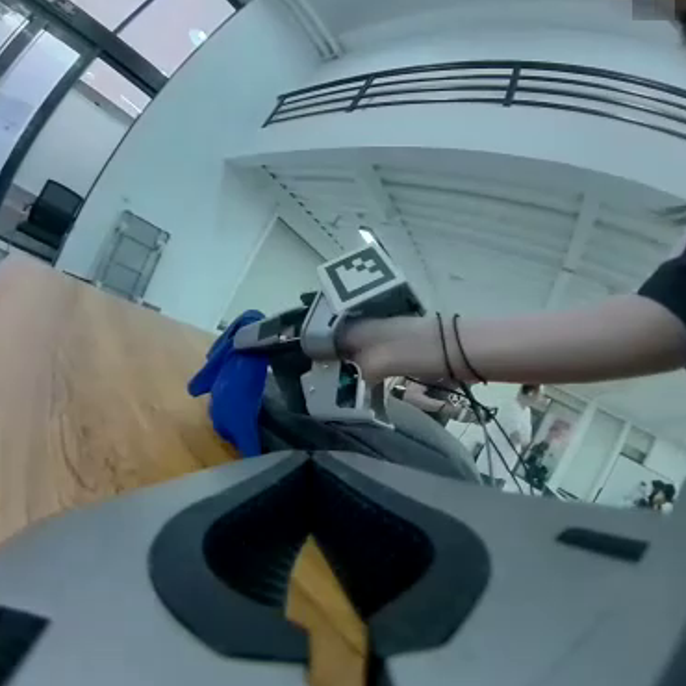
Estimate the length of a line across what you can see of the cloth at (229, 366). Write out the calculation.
True span ≈ 14.5 cm
Opposite edges: (222, 437), (235, 319)
Apparent span = √((235 − 222)² + (437 − 319)²) = 119 px
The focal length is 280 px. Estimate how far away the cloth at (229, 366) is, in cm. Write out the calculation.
Distance from the camera = focal length × true span ÷ apparent span = 280 × 14.5 ÷ 119 = 34.1 cm
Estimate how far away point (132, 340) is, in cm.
50.3
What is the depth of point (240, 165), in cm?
361.6
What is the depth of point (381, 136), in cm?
199.4
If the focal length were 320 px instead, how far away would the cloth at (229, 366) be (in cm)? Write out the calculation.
Distance from the camera = focal length × true span ÷ apparent span = 320 × 14.5 ÷ 119 = 39.0 cm
